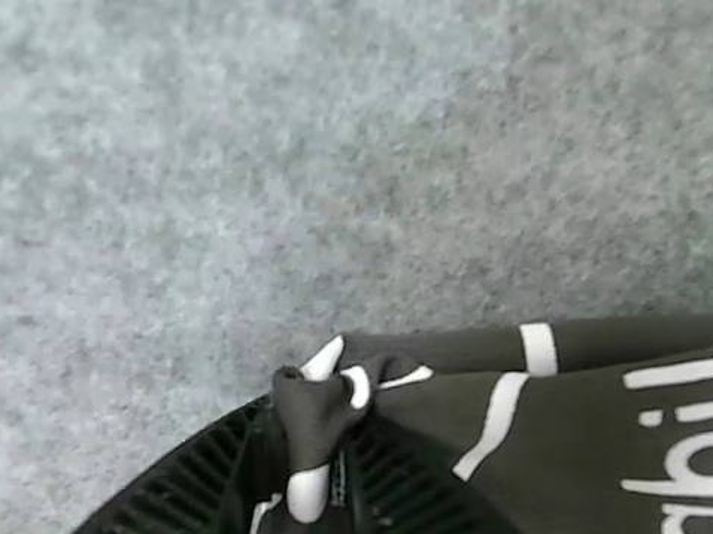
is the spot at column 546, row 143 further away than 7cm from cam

Yes.

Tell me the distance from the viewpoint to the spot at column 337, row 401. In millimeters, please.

Close to 112mm.

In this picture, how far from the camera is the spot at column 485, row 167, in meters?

Somewhere near 0.113m.

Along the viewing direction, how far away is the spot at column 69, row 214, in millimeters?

Its depth is about 110mm.

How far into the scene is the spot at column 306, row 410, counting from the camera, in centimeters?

It's roughly 11.0cm from the lens.

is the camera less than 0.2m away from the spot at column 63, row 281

Yes.

